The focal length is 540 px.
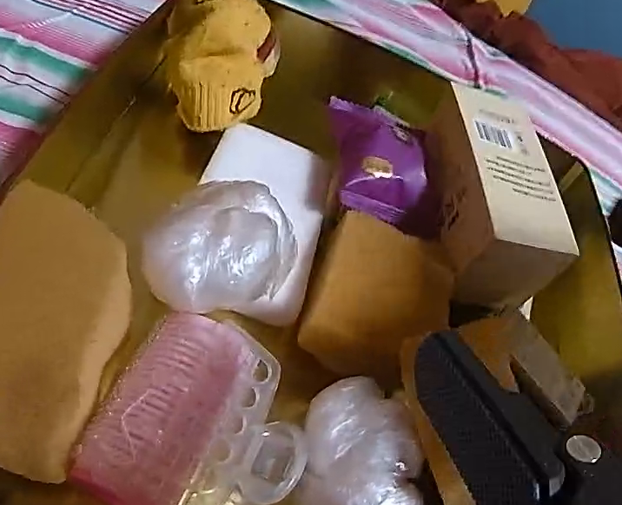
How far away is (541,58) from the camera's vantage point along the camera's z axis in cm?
54.0

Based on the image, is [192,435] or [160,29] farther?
[160,29]

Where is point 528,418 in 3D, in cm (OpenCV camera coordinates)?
(4.0, 3.0, 8.7)

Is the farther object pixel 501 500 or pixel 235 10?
pixel 235 10

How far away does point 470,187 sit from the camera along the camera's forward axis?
231mm

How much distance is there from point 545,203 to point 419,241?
0.065 m

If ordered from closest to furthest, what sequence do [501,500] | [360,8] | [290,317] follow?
[501,500], [290,317], [360,8]

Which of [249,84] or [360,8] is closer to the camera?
[249,84]

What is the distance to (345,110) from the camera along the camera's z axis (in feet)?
0.835

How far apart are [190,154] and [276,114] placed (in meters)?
0.066

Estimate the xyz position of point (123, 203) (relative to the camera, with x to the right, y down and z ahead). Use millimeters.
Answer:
(-81, -21, 220)

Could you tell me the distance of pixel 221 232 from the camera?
0.157 metres

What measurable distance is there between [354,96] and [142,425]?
0.236 m

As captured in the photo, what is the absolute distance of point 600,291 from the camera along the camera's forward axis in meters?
0.268

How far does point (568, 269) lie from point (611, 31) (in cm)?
96.3

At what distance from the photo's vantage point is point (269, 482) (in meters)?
0.153

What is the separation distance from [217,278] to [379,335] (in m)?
0.071

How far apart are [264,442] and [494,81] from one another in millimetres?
390

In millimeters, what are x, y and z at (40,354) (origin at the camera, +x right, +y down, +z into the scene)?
(-68, 28, 124)

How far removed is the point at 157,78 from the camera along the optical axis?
0.271 meters

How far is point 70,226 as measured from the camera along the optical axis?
0.140m

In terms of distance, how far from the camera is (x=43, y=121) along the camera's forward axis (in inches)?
9.06

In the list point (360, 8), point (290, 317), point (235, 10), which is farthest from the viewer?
point (360, 8)
